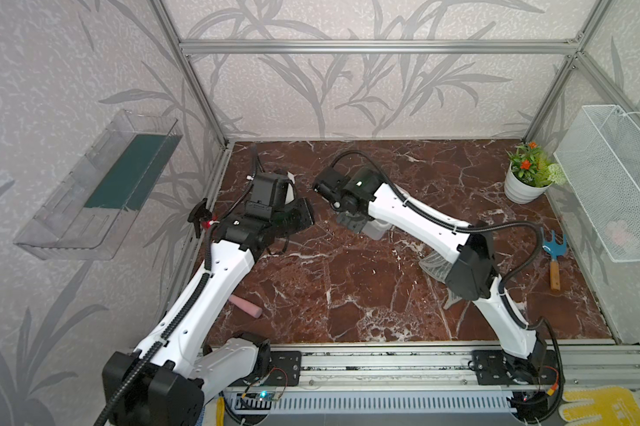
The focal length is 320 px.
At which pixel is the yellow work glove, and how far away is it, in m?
(608, 402), 0.706 m
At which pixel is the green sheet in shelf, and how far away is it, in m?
(133, 181), 0.638 m
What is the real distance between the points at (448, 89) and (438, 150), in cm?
22.8
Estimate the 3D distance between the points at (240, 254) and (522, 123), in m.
1.116
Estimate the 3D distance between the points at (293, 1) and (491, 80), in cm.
67.5
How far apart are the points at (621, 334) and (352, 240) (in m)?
0.750
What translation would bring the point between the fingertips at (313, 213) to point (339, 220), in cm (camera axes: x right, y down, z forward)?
6.6, 1.2, -2.9
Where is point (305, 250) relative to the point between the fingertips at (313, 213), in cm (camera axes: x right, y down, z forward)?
-4.8, 13.0, 15.4
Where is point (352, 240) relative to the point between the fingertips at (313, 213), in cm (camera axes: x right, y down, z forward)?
9.1, 10.5, 17.4
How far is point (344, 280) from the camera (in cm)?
88.8
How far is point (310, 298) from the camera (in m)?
0.859
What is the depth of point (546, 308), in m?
0.851
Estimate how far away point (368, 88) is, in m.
1.101
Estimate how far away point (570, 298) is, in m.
0.859
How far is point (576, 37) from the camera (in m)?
0.952
